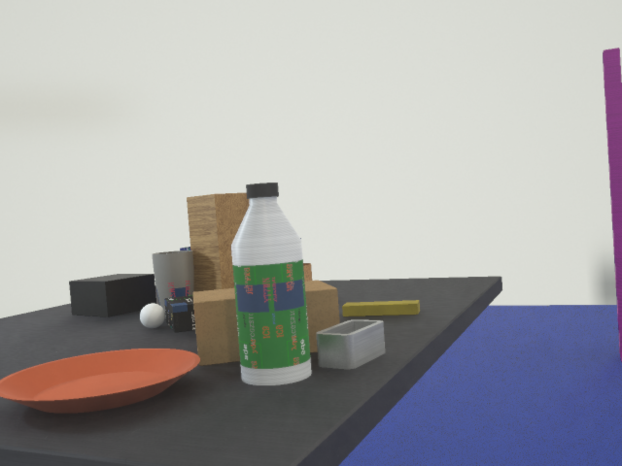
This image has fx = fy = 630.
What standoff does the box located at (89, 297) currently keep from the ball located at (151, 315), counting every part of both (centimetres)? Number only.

16.6

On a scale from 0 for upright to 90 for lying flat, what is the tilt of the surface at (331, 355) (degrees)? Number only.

0

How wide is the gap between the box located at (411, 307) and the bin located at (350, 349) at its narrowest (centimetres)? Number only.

20.5

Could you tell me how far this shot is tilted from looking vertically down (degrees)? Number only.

88

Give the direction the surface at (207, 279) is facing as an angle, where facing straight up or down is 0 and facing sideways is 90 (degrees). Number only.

90

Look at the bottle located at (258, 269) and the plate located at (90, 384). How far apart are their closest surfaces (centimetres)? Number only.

3.7

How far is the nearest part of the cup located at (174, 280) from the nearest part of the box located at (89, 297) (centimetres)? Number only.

9.5

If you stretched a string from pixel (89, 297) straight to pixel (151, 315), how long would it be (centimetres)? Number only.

24.3

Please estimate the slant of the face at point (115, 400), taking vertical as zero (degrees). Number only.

57

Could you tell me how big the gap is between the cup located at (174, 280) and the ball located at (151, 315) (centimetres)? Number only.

6.0

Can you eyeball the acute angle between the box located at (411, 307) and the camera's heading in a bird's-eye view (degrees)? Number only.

75

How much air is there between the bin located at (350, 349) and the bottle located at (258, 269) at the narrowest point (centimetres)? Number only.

1.4

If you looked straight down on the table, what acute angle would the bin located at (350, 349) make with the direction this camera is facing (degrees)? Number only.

33

